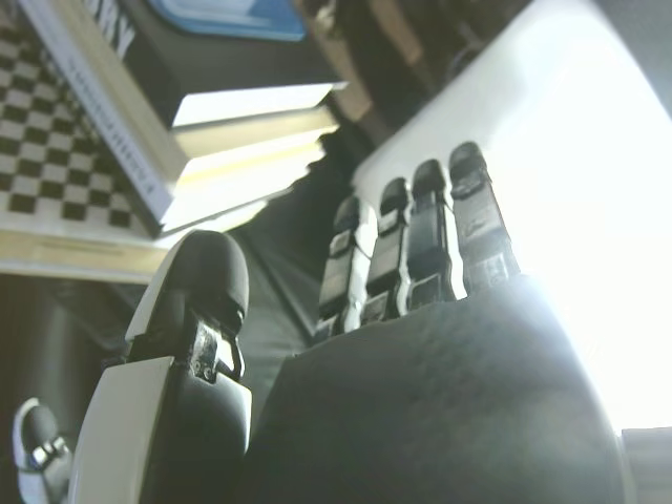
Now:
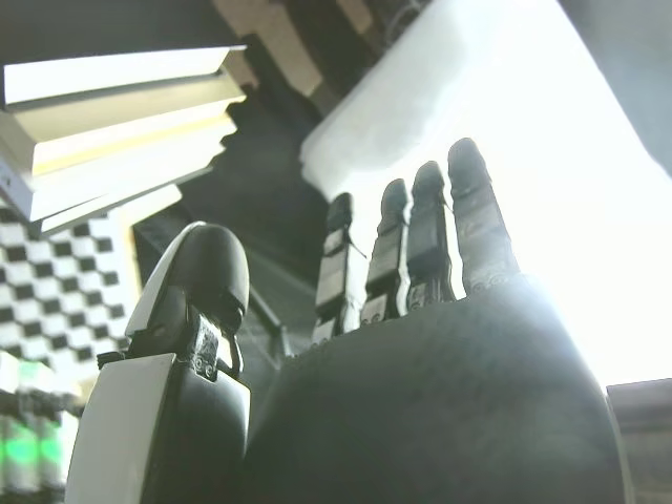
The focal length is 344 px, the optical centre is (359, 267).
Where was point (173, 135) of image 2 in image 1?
[278, 158]
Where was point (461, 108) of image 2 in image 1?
[516, 139]
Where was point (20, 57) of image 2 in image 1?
[192, 90]
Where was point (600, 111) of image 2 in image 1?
[658, 145]
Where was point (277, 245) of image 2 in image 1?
[325, 263]
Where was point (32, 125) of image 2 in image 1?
[187, 144]
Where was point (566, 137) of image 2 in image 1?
[623, 168]
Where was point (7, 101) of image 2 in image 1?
[175, 124]
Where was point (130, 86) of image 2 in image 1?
[254, 116]
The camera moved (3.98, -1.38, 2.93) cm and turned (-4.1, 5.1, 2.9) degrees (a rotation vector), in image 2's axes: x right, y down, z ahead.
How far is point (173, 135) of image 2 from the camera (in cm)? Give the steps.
Same point in image 1: (278, 158)
Lens distortion: small
With the camera's turn undone = (278, 158) rotated by (4.1, -5.1, -2.9) degrees = (236, 132)
Disparity in x = 236 − 173 = 63 px
Pixels from centre = 236 − 359 = -123 px
Depth = (focal length × move right − pixels from centre × move ahead) ÷ disparity = (344 × 3.98 − (-123) × 2.93) ÷ 63 = (1369.12 − (-360.39)) ÷ 63 = 1729.51 ÷ 63 = 27.5 cm
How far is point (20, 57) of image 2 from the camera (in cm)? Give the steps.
Same point in image 1: (192, 90)
Lens distortion: too large to triangulate
Depth ≈ 16.0 cm
